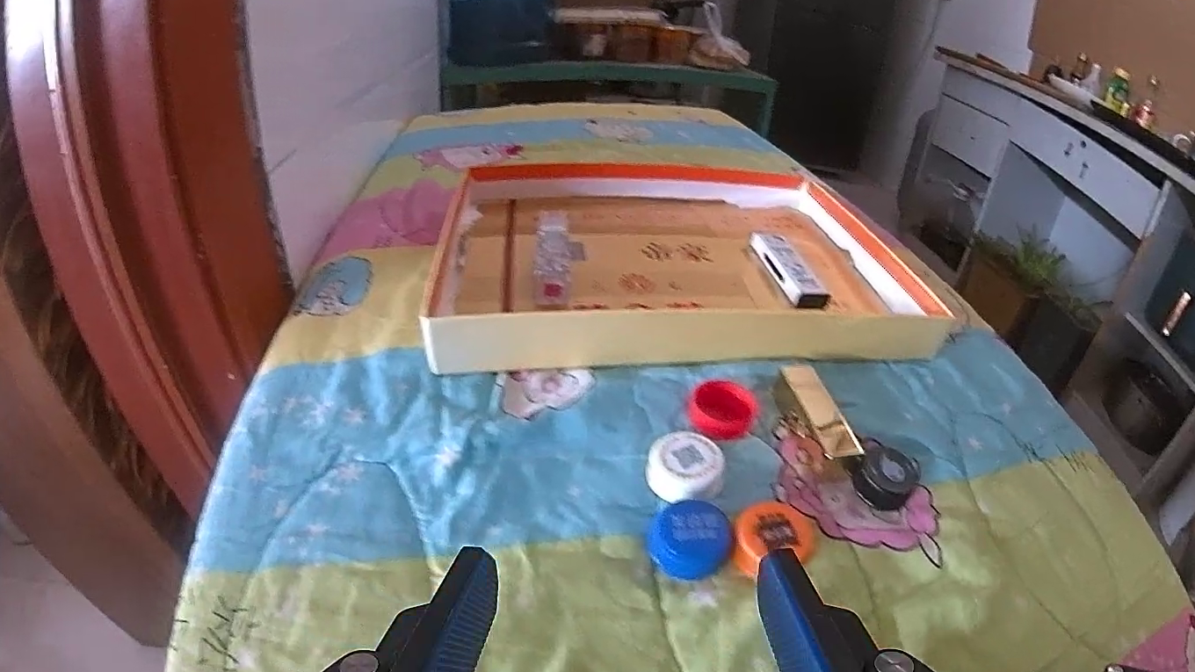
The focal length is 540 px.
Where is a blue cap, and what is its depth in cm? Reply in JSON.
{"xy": [687, 542], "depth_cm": 18.8}
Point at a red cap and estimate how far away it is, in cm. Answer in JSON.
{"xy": [721, 411], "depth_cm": 25.4}
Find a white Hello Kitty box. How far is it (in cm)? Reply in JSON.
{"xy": [561, 264], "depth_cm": 29.8}
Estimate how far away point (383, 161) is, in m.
0.52
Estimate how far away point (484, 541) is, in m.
0.19
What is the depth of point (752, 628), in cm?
17.6
